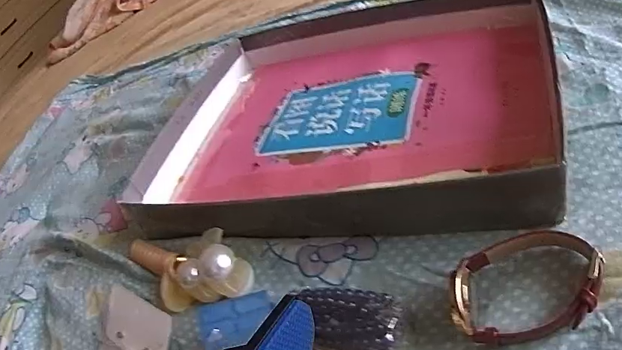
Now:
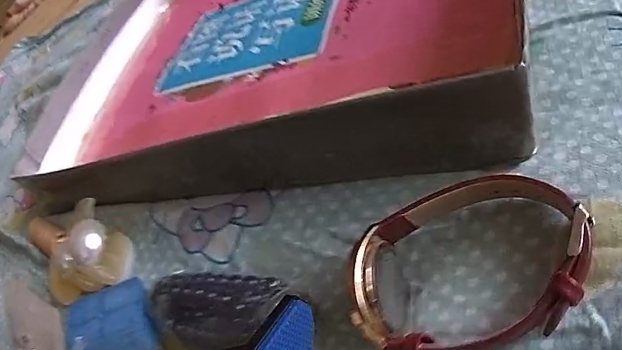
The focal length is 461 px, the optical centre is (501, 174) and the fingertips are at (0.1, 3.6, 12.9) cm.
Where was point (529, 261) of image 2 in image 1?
[562, 285]
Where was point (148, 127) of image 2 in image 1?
[255, 181]
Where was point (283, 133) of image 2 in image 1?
[384, 198]
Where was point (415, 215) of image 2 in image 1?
[490, 255]
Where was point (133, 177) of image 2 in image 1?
[246, 218]
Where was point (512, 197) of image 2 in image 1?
[552, 245]
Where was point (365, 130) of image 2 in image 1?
[447, 200]
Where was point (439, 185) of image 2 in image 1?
[502, 237]
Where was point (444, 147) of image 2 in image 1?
[503, 213]
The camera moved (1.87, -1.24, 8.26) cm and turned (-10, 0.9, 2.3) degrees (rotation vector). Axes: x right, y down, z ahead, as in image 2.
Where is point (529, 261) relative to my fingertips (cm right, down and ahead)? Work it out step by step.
Match in image 1: (562, 285)
Lens distortion: small
Corrected for the turn = (562, 285) rotated by (10, -0.9, -2.3) degrees = (556, 200)
Disparity in y = 200 − 261 = -61 px
Pixels from centre = 200 − 174 = 26 px
Depth = (focal length × move down − pixels from centre × move ahead) / disparity = (461 × (-1.24) − 26 × 8.26) / (-61) = (-571.64 − 214.76) / (-61) = -786.4 / (-61) = 12.9 cm
Right of the camera = (x − centre x) × depth / focal length = (529 − 501) × 12.9 / 461 = 0.8 cm
Down from the camera = (y − centre y) × depth / focal length = (261 − 174) × 12.9 / 461 = 2.4 cm
Offset = (right, down, depth) − fingertips = (0.8, 2.4, 12.9) − (0.1, 3.6, 12.9) = (0.7, -1.2, 0.0) cm
Would closing now pinch that exact spot? maybe
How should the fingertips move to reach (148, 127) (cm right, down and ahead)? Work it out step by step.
Match in image 1: (255, 181)
Lens distortion: too large to triangulate
Depth ≈ 20.0 cm
Right of the camera ≈ -19.6 cm
Down from the camera ≈ -2.6 cm
Offset = (right, down, depth) − fingertips = (-19.6, -2.6, 20.0) − (0.1, 3.6, 12.9) = (-19.7, -6.2, 7.1) cm
Would closing now pinch that exact spot? no
